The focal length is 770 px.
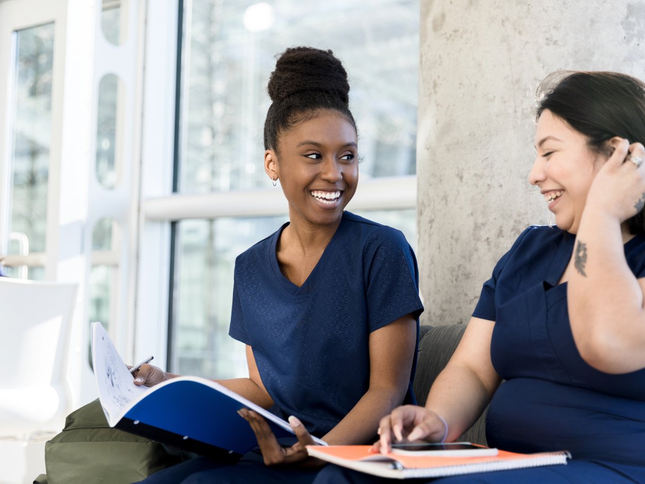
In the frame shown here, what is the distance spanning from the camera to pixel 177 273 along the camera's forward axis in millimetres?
4622

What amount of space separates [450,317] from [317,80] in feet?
2.61

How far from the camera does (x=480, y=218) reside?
2146mm

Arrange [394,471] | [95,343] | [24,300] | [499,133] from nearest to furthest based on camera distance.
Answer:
[394,471] < [95,343] < [499,133] < [24,300]

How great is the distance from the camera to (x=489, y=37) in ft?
7.04

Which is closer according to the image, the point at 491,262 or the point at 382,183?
the point at 491,262

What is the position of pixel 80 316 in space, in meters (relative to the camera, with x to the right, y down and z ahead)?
(-1.33, 0.41, 4.27)

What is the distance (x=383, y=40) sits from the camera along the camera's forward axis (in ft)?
12.3

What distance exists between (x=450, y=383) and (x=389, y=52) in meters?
2.56

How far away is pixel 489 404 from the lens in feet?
4.92

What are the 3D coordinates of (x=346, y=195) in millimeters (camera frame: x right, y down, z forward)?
(56, -109, 1814)

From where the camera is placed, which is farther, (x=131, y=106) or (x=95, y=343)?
(x=131, y=106)

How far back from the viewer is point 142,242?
4.50m

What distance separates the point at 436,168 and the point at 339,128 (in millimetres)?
566

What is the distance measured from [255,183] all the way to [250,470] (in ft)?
9.42

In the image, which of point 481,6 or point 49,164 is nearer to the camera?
point 481,6

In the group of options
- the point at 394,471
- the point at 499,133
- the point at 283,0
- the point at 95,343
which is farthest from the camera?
the point at 283,0

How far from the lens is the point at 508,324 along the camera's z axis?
1.38 m

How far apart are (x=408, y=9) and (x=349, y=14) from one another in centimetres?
34

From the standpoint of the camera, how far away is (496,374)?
151 cm

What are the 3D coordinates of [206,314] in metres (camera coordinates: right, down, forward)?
(-0.66, 0.41, 4.41)

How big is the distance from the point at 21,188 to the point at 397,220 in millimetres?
2390

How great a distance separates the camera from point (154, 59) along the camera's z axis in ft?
15.0
